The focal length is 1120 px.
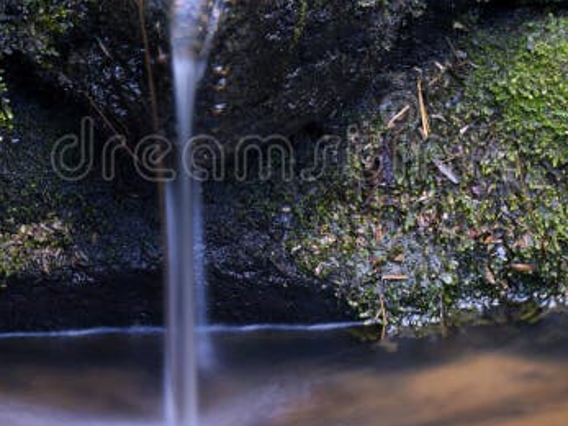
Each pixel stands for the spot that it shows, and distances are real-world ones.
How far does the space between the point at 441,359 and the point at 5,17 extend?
1.80m

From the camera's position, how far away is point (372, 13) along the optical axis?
349 centimetres

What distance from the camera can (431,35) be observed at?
388 cm

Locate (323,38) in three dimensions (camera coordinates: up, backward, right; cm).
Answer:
(54, -344, 12)

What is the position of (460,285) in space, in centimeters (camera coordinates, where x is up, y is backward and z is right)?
(-26, -397, 62)

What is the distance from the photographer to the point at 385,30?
3598 millimetres

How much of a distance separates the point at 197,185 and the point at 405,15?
2.97ft

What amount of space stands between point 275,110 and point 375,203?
58 centimetres

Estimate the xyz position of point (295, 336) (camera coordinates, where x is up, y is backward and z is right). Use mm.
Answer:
(-430, -3954, 41)

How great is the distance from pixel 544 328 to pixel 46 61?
1.91 m

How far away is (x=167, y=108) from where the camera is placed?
3.41 m

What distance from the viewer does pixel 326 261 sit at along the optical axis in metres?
3.91

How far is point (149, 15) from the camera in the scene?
3236mm

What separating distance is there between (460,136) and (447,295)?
0.56 meters

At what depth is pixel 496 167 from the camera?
3.93 meters

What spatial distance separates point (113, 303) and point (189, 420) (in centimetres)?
59

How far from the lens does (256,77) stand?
3407mm

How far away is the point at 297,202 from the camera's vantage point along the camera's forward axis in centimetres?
390
